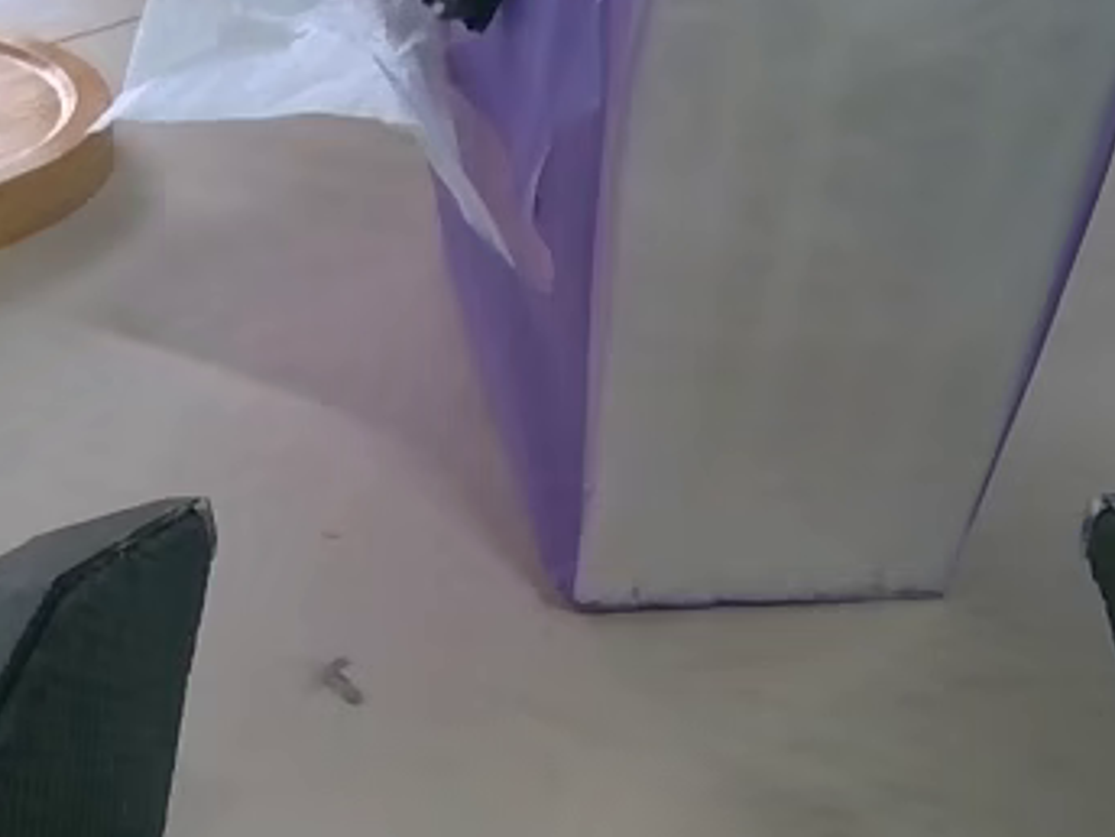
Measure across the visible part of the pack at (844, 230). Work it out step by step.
Physical size ≈ 7.3 cm
Endpoints: (498, 132), (1062, 293)
Apparent size = √((1062 - 498)² + (293 - 132)²) = 587 px
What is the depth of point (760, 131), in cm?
13.8
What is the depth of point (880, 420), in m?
0.162
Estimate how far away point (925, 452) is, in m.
0.165
